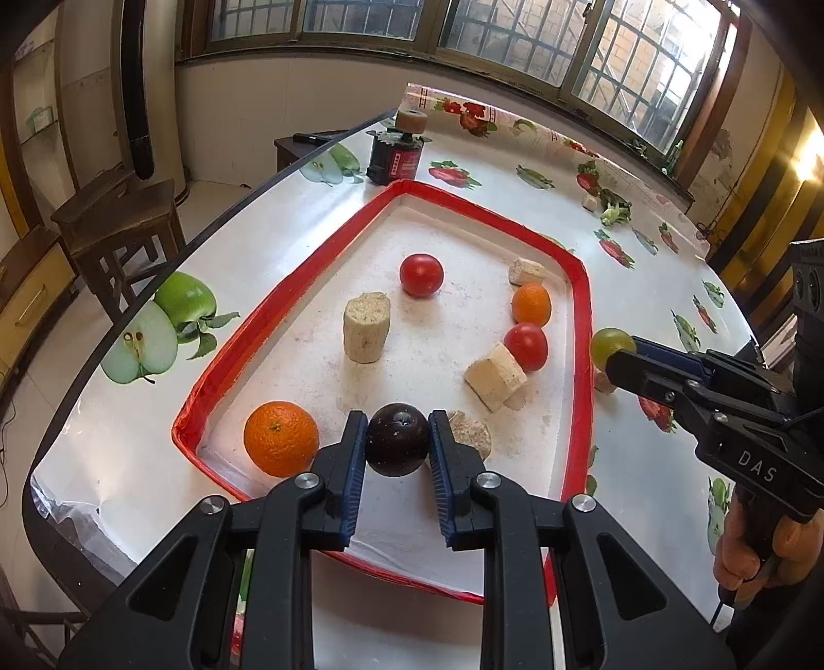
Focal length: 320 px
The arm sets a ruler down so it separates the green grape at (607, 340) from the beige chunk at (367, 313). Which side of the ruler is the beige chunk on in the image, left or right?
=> Left
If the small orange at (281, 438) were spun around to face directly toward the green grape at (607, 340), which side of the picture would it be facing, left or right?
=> Right
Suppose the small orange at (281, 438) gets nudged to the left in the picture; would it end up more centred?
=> No
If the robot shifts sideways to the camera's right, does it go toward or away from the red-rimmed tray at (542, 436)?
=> Toward
